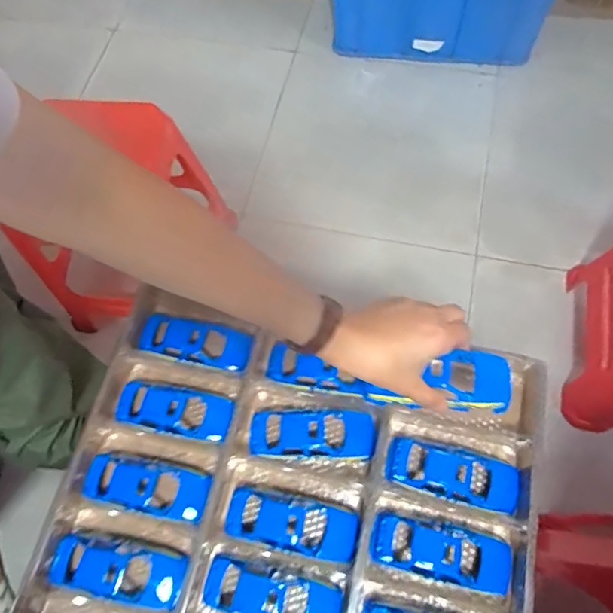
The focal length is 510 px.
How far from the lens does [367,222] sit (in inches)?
52.26

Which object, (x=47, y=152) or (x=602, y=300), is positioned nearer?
(x=47, y=152)

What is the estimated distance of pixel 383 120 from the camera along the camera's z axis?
1418 mm

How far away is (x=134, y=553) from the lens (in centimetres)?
50.0

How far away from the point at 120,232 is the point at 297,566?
373 mm

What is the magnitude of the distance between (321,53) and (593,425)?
47.88 inches

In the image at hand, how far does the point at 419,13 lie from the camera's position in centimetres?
135.5

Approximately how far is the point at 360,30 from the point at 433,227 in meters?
0.619

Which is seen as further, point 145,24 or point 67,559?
point 145,24

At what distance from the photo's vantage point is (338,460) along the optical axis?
54.3cm

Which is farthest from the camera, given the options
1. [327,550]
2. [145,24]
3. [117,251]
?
[145,24]

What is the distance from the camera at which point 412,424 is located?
56.0 cm

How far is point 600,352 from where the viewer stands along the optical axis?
100.9 cm

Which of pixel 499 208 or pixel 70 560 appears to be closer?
pixel 70 560

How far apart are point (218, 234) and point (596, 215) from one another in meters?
1.228

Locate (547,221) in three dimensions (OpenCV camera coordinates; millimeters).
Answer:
(605, -213, 1283)

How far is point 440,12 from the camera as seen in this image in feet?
4.400

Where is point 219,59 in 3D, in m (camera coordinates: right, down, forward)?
(-0.266, -0.756, 1.563)

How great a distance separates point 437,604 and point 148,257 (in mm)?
420

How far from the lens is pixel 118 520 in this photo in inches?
21.35

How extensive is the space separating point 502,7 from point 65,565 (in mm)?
1490

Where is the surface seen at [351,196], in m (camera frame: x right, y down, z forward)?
(0.119, -0.294, 1.363)

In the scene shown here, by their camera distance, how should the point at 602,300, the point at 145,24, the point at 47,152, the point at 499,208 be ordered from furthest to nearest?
the point at 145,24
the point at 499,208
the point at 602,300
the point at 47,152
